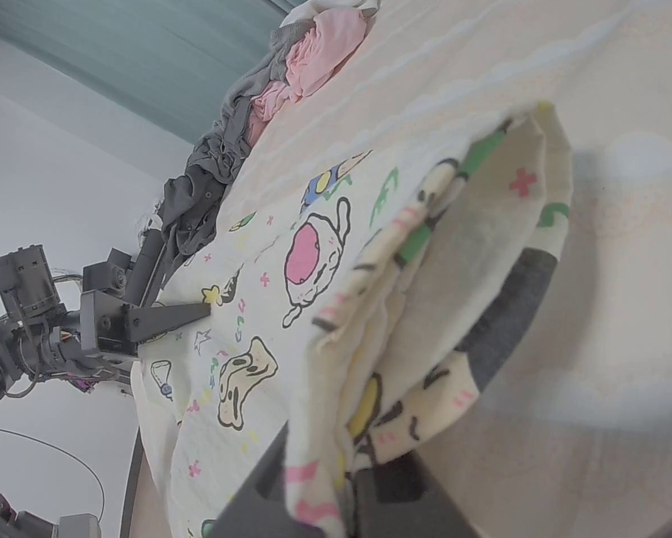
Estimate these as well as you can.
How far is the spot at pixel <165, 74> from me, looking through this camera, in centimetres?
About 154.8 cm.

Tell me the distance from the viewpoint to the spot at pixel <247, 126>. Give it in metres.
About 0.532 m.

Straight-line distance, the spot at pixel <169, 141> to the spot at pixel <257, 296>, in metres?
About 2.636 m.

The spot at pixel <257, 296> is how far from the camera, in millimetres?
About 147 mm.

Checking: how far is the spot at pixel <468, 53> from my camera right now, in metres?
About 0.146 m.

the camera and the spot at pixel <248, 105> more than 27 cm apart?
Yes.

